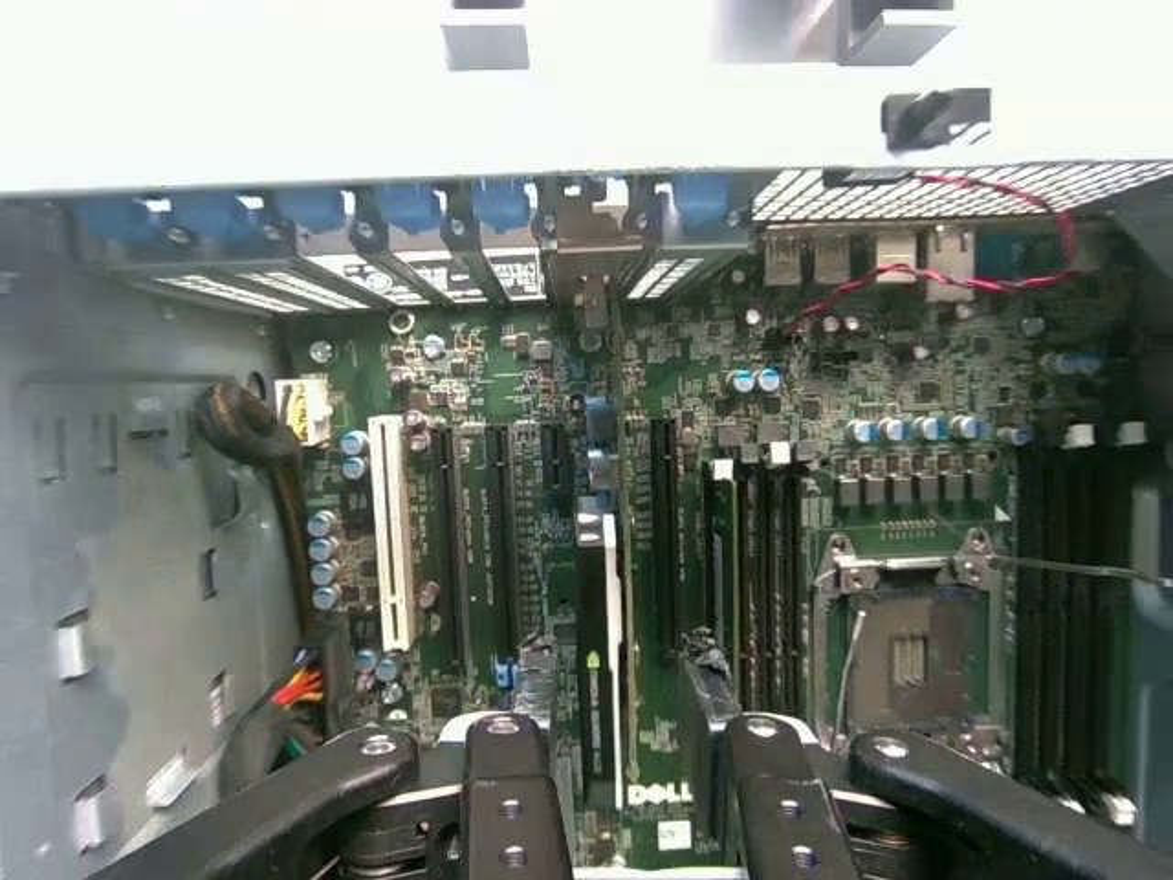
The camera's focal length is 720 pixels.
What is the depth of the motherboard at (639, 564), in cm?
27.9
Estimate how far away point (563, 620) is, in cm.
27.9
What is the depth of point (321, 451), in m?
0.27
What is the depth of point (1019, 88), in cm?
12.1
